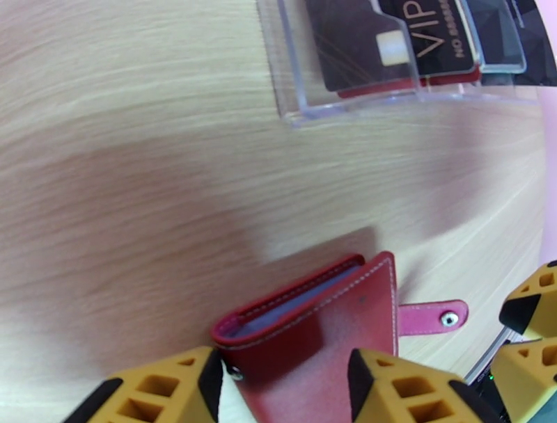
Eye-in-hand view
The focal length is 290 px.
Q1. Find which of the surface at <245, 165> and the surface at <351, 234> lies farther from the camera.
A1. The surface at <351, 234>

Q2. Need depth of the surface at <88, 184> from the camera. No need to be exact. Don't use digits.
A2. Seventy-two millimetres

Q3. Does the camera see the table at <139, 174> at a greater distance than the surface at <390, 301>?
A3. No

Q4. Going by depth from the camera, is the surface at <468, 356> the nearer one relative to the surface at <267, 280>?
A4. No

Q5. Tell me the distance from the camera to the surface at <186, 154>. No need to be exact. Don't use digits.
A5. Eighty-six millimetres

